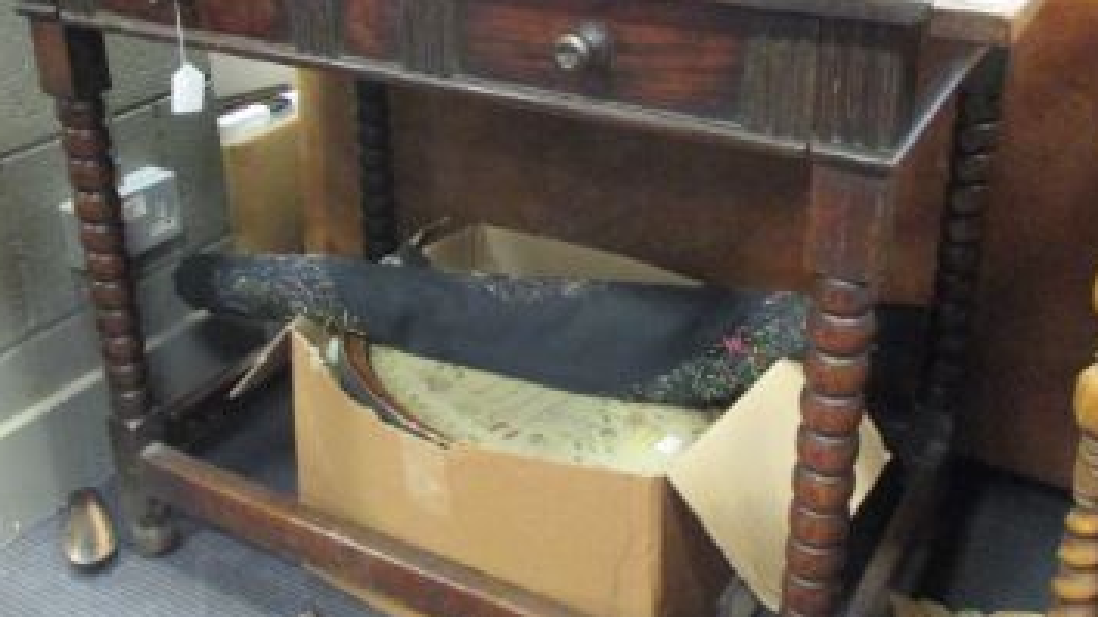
Along its longest axis, how long is the price tag seen at (184, 75)? (in centimetres) A rough figure will do.

Approx. 10 centimeters

What's the actual width across the price tag seen at (184, 75)? (in centimetres) A rough figure will do.

Approx. 3 centimeters

What is the depth value of the open cardboard box seen at (572, 506)? (in centimetres) A rough figure will do.

Approx. 162 centimeters

